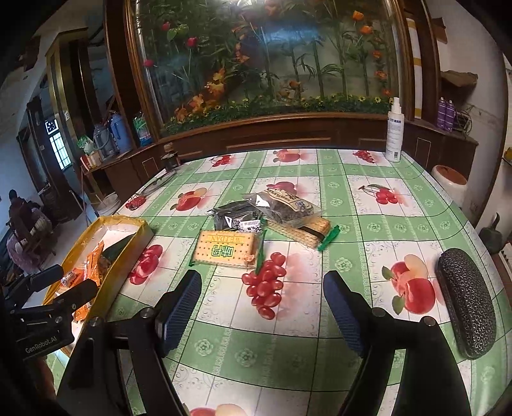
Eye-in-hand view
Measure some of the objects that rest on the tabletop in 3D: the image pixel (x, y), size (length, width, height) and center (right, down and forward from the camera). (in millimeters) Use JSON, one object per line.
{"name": "biscuit packet", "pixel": [317, 234], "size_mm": [97, 46, 20], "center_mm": [66, 34, 271]}
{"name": "biscuit packet", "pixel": [225, 248], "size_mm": [100, 44, 30], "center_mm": [-39, 60, 258]}

